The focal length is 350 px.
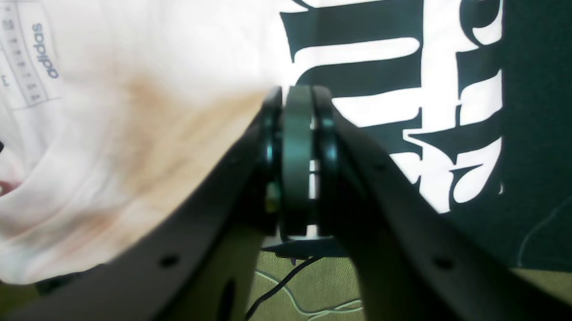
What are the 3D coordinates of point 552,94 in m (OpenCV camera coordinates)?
(0.138, -0.034, 0.168)

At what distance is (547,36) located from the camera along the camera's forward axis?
159 millimetres

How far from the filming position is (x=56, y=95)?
17.9cm

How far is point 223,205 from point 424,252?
0.040m

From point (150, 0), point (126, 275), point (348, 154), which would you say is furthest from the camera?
point (150, 0)

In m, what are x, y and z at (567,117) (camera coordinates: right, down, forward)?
(0.148, -0.022, 0.170)

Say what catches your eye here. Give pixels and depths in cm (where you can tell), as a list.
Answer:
- T-shirt (154, 7): 16.1 cm
- lettering (356, 33)

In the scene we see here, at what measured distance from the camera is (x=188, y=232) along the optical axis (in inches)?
2.64

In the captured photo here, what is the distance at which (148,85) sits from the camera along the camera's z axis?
175mm

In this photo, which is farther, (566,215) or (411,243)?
(566,215)

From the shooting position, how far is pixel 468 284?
2.12 inches

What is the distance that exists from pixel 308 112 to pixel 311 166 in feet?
0.052

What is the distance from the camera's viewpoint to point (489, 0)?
14.9 centimetres

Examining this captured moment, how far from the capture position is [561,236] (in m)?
0.192

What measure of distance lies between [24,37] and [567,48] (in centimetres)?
26.8

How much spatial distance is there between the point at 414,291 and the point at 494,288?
1.3cm

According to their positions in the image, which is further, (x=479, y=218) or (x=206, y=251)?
(x=479, y=218)

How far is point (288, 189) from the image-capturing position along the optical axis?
93mm
